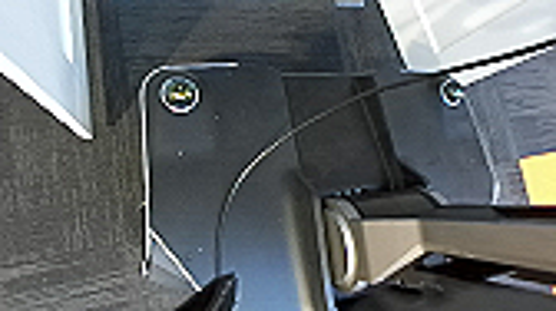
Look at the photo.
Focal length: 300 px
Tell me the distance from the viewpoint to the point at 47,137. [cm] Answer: It's about 63 centimetres away.
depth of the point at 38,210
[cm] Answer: 61 centimetres from the camera.
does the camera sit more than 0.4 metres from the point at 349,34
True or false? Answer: True
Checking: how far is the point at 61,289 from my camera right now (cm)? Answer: The depth is 61 centimetres.
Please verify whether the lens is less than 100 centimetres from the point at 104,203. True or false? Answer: True
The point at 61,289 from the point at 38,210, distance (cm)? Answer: Just about 17 centimetres.
